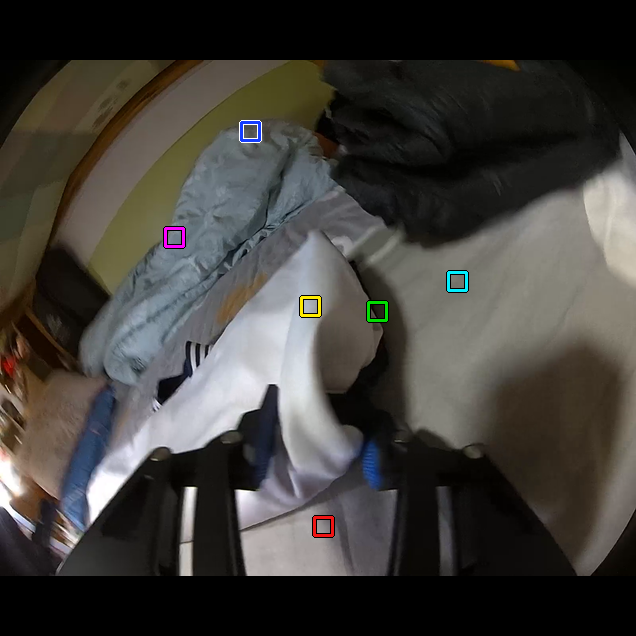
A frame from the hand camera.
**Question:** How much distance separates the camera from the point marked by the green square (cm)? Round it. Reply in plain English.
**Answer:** Roughly 17 cm.

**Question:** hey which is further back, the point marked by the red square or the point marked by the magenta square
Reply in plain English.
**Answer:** The point marked by the magenta square is further away.

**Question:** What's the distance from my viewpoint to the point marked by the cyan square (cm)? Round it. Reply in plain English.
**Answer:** The point marked by the cyan square sits about 13 cm away.

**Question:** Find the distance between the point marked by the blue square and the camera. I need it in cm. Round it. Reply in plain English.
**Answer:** 46 cm, roughly.

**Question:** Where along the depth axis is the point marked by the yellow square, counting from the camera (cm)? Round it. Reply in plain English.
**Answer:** Approximately 11 cm.

